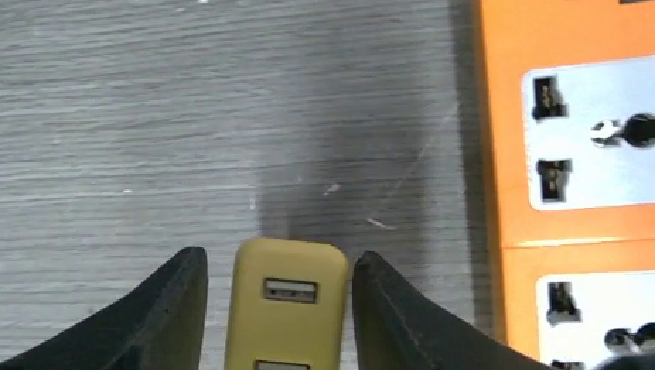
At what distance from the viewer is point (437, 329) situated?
0.308ft

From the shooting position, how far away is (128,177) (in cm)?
19.8

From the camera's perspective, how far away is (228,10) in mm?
186

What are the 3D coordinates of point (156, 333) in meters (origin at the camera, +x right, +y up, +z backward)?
(-0.026, -0.022, -0.089)

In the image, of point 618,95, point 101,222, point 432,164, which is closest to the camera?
point 618,95

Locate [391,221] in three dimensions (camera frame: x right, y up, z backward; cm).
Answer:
(1.9, -1.1, -18.5)

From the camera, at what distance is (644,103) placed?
0.467ft

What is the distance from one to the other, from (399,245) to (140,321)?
0.341 ft

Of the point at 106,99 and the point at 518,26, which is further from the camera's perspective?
the point at 106,99

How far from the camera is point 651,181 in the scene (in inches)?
5.65

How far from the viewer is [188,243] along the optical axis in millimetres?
196

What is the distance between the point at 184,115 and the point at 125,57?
0.090 ft

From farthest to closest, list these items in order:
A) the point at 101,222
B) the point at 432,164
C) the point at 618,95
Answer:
the point at 101,222, the point at 432,164, the point at 618,95

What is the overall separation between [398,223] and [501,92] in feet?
0.177

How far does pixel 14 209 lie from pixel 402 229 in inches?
5.25

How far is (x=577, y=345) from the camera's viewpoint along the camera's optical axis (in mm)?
150

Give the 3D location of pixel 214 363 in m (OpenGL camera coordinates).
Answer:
(-0.038, -0.059, -0.199)

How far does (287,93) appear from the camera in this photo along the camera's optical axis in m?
0.186

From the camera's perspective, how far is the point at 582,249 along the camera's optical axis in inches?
5.81

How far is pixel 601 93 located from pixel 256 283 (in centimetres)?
8.9

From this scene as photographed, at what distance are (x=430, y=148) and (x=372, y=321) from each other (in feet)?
0.287

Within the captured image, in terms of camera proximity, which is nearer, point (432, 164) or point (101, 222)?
point (432, 164)

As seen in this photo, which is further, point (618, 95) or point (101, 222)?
point (101, 222)
